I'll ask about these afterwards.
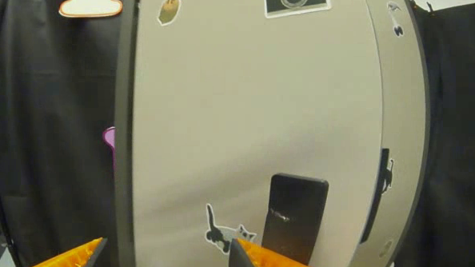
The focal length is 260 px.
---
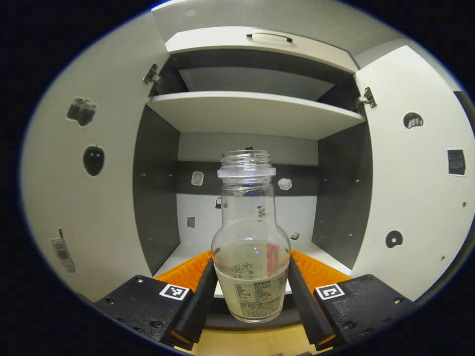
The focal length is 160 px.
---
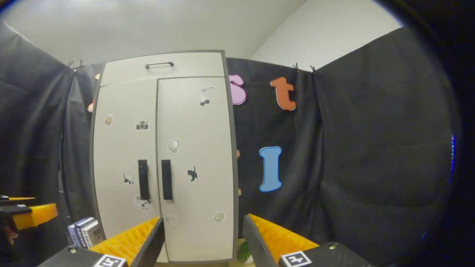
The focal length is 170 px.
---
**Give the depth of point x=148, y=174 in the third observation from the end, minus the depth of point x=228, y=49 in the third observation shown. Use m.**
-2.044 m

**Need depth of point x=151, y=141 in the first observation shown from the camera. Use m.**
0.249 m

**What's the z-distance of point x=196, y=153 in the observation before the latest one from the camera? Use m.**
0.497 m

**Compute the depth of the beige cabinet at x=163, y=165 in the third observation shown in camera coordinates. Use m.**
0.498 m

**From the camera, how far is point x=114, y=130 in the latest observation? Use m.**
0.472 m

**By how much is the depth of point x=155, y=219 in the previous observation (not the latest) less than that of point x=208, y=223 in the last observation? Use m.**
0.177 m

